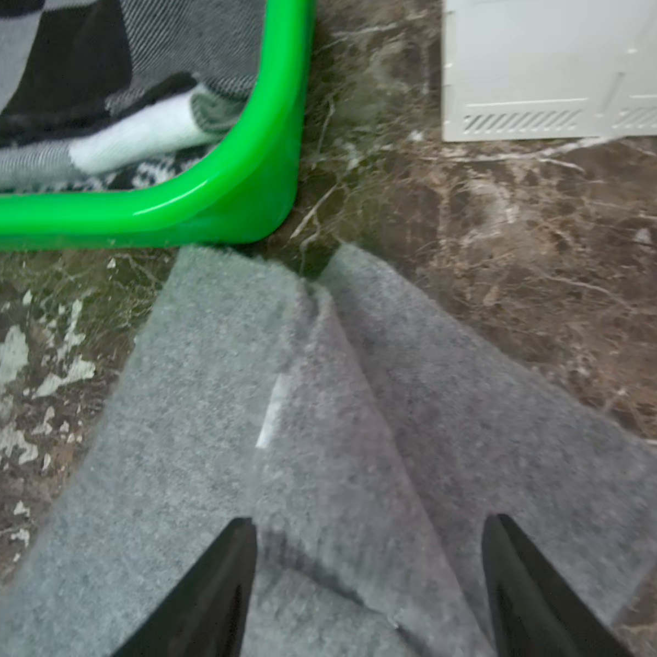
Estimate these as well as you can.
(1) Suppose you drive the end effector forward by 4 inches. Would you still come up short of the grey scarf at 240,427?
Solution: no
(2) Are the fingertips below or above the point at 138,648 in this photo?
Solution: above
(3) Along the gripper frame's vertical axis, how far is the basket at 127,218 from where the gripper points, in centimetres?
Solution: up by 6.0 centimetres
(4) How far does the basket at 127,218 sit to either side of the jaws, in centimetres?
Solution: left by 9.3 centimetres
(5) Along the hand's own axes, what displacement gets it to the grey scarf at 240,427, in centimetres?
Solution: left by 6.1 centimetres; down by 3.0 centimetres; forward by 7.5 centimetres
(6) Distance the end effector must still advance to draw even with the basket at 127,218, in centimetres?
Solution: 8.1 centimetres
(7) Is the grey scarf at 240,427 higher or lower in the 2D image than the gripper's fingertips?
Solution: higher
